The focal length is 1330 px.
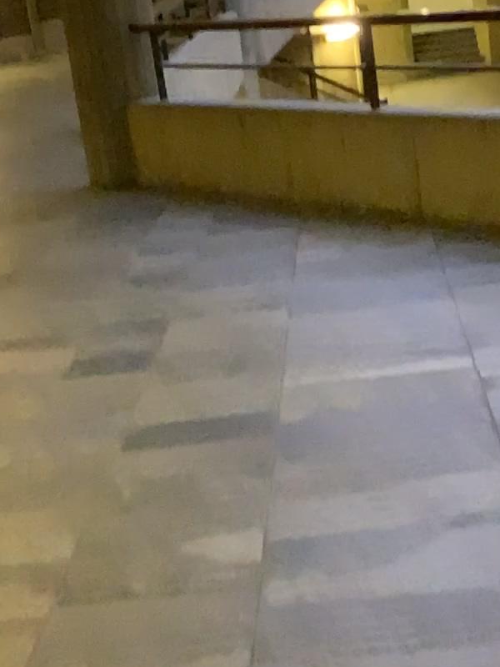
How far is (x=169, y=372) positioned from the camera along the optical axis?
4352 millimetres

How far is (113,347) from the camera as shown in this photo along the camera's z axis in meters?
4.69

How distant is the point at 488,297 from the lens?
15.2ft

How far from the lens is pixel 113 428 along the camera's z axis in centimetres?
393

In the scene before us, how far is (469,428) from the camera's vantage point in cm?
355

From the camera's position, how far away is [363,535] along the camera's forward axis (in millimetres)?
3042

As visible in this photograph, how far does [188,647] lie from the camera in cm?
268

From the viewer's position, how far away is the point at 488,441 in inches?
136

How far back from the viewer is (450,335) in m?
4.30
